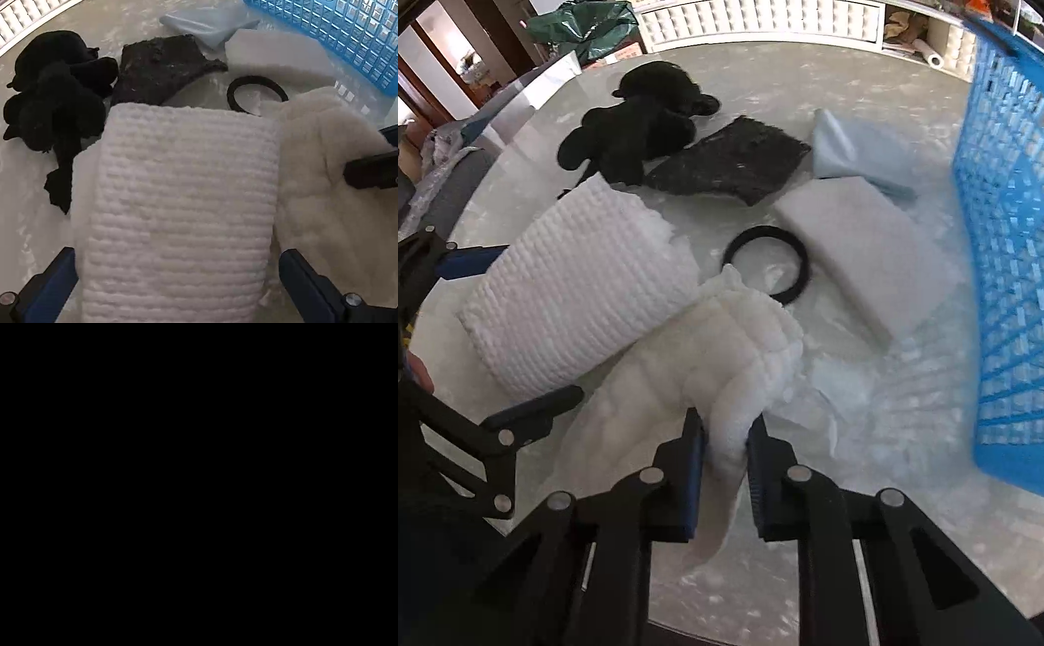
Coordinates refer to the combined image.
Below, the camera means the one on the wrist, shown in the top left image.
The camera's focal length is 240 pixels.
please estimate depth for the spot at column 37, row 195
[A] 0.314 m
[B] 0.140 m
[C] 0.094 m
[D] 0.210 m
B

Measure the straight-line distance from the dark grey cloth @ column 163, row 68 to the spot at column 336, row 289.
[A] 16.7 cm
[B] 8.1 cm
A

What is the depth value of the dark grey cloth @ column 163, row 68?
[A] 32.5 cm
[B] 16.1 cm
B

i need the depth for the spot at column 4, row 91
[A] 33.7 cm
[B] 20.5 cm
B

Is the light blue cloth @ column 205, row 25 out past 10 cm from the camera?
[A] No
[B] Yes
B

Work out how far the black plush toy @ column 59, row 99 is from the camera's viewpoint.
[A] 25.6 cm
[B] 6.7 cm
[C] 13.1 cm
C

